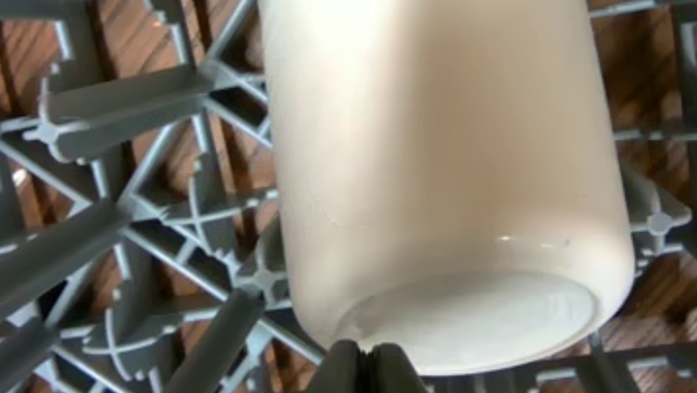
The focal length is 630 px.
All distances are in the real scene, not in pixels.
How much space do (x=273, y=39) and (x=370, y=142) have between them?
3.9 centimetres

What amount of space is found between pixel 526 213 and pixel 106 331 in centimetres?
16.6

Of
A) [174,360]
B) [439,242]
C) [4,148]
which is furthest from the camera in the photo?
[174,360]

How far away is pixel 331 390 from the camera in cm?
7.8

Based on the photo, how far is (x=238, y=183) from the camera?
21.3 centimetres

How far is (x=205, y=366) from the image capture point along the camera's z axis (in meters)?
0.170

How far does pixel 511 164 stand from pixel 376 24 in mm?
34

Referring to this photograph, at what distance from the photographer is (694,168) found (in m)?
0.182

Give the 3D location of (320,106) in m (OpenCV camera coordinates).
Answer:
(-0.005, -0.016, 0.108)

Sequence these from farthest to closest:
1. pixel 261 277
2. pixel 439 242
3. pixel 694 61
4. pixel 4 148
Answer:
pixel 4 148
pixel 694 61
pixel 261 277
pixel 439 242

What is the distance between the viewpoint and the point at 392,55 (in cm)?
10.3

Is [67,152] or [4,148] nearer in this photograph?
[67,152]

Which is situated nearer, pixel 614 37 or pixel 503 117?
pixel 503 117

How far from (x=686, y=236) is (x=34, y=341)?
0.696ft

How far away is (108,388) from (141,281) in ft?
0.132

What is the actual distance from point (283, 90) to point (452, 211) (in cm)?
4.4

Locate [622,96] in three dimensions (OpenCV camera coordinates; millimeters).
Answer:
(86, -32, 195)

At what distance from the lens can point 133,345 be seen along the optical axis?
0.202 metres

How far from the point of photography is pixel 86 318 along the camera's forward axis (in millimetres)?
232

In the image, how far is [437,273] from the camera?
9.3cm

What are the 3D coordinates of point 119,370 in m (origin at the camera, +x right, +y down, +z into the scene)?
(-0.072, 0.054, 0.205)

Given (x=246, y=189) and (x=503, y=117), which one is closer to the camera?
(x=503, y=117)

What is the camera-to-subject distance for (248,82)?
0.193 meters
